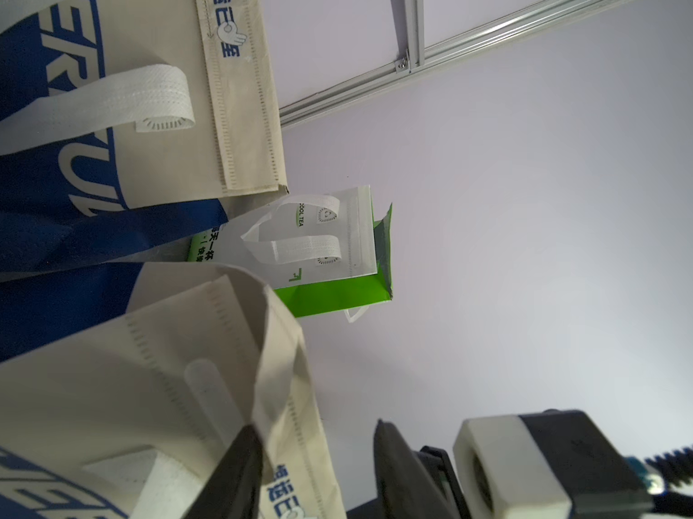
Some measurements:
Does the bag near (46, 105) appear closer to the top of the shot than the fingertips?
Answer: Yes.
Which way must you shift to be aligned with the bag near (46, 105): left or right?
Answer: Left.
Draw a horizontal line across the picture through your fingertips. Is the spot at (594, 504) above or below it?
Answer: Below.
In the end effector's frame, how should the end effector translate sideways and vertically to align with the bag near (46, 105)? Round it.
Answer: Left: 13 cm and up: 9 cm.
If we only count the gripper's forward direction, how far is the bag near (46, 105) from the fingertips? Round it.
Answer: ~11 cm.
